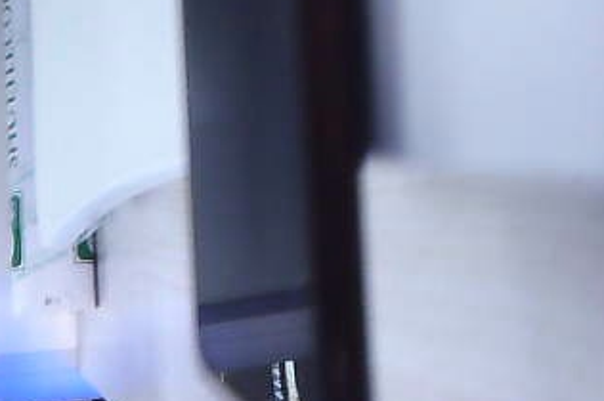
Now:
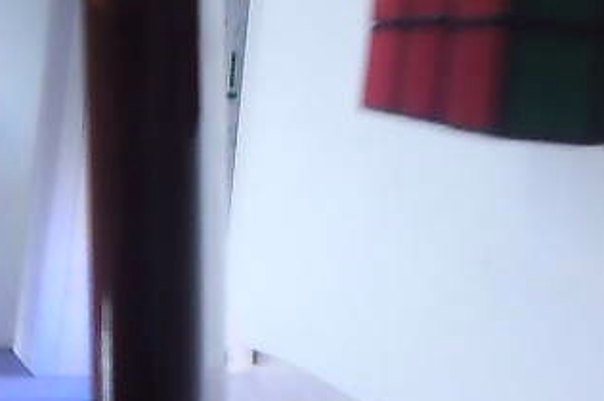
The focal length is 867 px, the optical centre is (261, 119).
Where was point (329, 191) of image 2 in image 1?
[67, 85]
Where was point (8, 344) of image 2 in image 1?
out of view
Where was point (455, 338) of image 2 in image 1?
[101, 113]
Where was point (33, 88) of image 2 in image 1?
out of view
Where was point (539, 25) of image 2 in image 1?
out of view
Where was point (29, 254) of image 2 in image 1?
out of view
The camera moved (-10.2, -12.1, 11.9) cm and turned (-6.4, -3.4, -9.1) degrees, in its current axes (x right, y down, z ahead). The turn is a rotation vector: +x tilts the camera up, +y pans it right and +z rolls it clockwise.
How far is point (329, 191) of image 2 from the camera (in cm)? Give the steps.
Same point in image 1: (67, 85)
Lens distortion: small
Corrected for the turn = (67, 85) rotated by (6.4, 3.4, 9.1) degrees = (134, -38)
Disparity in y = -38 - 191 = -229 px
Pixels from centre = -38 - 119 = -157 px
Depth = (focal length * move down - pixels from centre * move ahead) / disparity = (867 * (-12.1) - (-157) * 11.9) / (-229) = (-10490.7 - (-1868.3)) / (-229) = -8622.4 / (-229) = 37.7 cm
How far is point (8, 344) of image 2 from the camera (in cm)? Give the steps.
Same point in image 1: out of view, so can't triangulate
Depth by eye ≈ 70.1 cm
